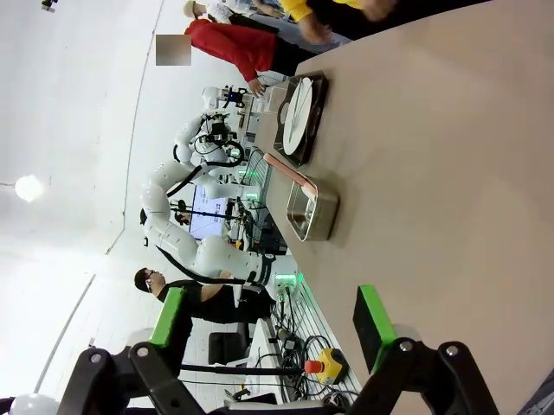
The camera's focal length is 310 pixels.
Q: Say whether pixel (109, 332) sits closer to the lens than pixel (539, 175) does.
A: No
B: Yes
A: A
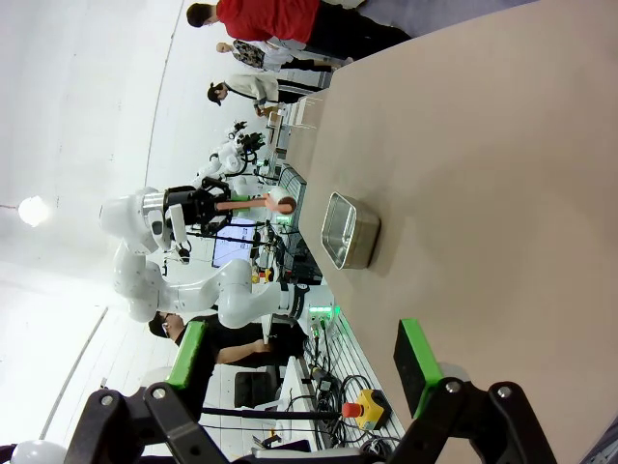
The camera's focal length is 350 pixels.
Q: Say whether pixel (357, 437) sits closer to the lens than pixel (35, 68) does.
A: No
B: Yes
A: B
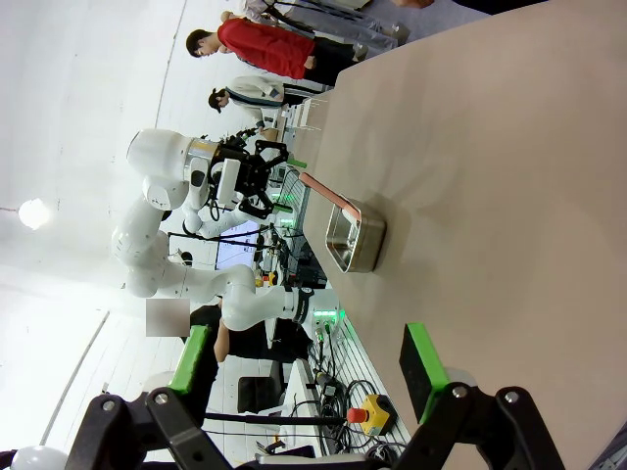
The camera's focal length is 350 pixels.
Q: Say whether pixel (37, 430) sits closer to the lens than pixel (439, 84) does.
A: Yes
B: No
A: B
